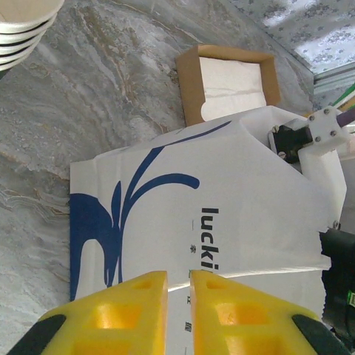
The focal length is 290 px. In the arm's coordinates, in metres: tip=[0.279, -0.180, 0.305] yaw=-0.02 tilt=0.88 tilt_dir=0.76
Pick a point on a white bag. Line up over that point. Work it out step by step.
White bag: pixel (245, 222)
Where the gripper would land: (5, 236)
Gap right in the picture ≈ 0.081 m
Gap up in the picture ≈ 0.019 m
Picture right, in the arm's axes = (cos(yaw), sin(yaw)) = (cos(-0.02), sin(-0.02)) = (1.000, -0.020)
Picture up, in the arm's axes = (-sin(yaw), cos(yaw)) = (0.020, 1.000)
Move = gap right × picture right + gap up × picture up = 0.081 × (1.000, -0.020) + 0.019 × (0.020, 1.000) = (0.081, 0.017) m
New position = tip + move = (0.279, -0.180) + (0.081, 0.017) = (0.360, -0.163) m
Distance to move = √(0.081² + 0.017²) = 0.083 m
Already lined up (within 0.02 m)? 0.083 ≥ 0.02, so no
